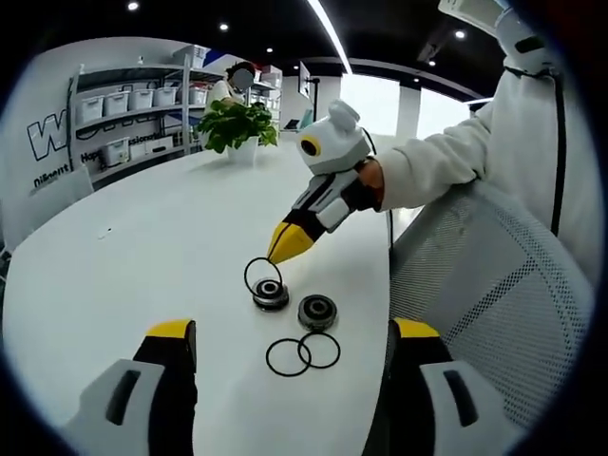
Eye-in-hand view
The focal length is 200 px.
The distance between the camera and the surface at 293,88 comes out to 456.3 cm.
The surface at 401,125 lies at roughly 438.1 cm from the camera.
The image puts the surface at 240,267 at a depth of 28.3 cm.
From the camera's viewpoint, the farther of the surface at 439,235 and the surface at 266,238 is the surface at 266,238.
